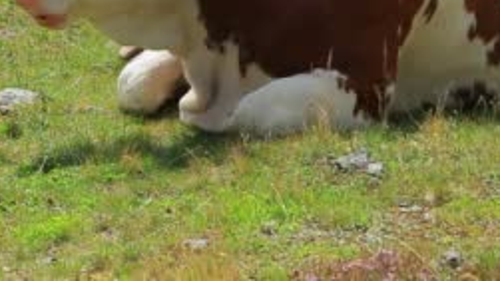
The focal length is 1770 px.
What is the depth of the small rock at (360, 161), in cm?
901.6
